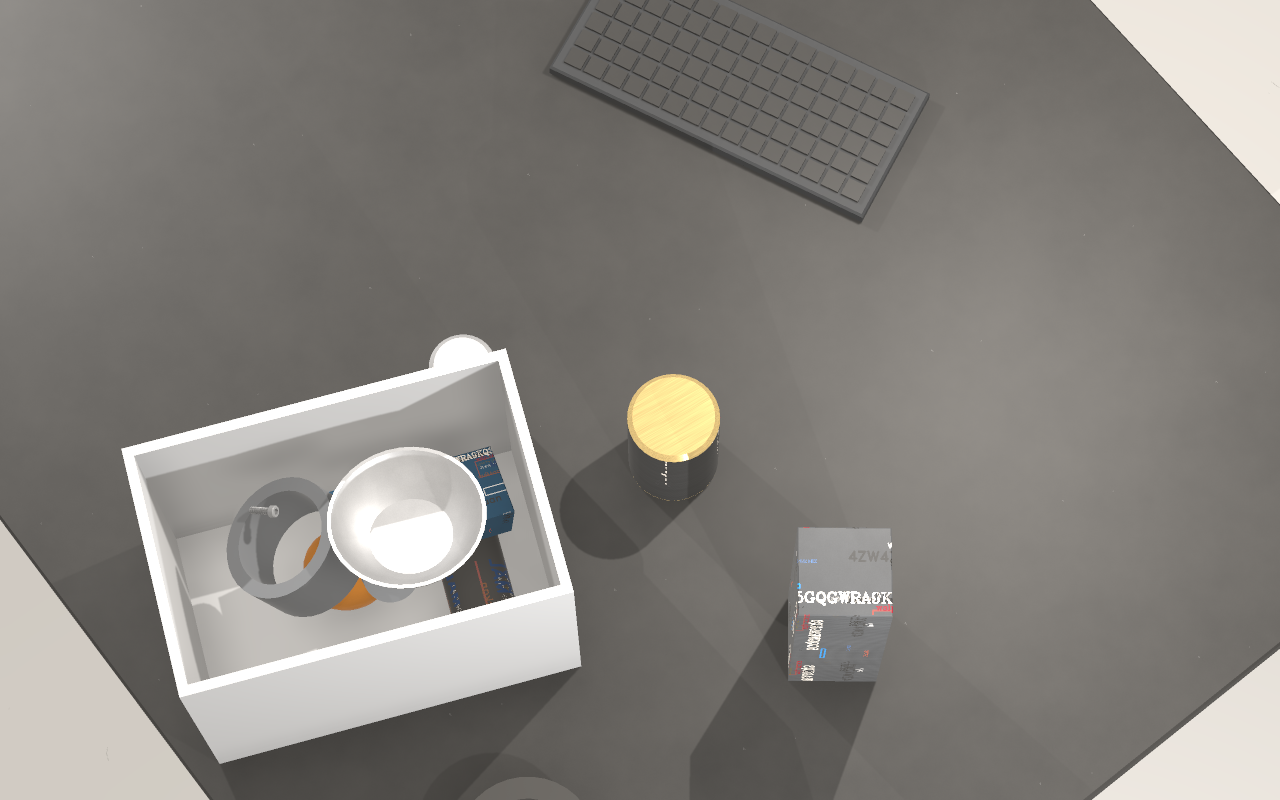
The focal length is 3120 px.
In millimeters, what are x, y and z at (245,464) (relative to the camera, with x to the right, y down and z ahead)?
(-308, 50, 2438)

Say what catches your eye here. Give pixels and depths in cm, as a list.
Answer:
- bolt (265, 511): 240.6 cm
- can (673, 437): 247.1 cm

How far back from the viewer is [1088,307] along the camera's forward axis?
2.623 metres

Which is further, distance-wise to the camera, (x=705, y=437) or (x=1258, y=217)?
(x=1258, y=217)

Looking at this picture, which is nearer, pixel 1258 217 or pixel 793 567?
pixel 793 567

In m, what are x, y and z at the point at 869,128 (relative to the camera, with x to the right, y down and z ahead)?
(0.196, -0.231, 2.660)

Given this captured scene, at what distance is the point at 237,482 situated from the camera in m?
2.472

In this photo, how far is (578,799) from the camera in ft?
8.080

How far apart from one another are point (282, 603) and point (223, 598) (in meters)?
0.166

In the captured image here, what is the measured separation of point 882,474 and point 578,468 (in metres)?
0.251

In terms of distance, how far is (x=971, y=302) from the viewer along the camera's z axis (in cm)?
262.5

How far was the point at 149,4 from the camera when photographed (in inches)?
107.22

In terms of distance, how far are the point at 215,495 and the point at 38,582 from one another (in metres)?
0.783

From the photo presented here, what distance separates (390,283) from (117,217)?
0.242 metres

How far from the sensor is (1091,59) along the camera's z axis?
106.26 inches

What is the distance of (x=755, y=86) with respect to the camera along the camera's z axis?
2.678 m

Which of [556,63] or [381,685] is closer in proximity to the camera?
[381,685]

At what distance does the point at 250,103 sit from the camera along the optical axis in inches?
105.95
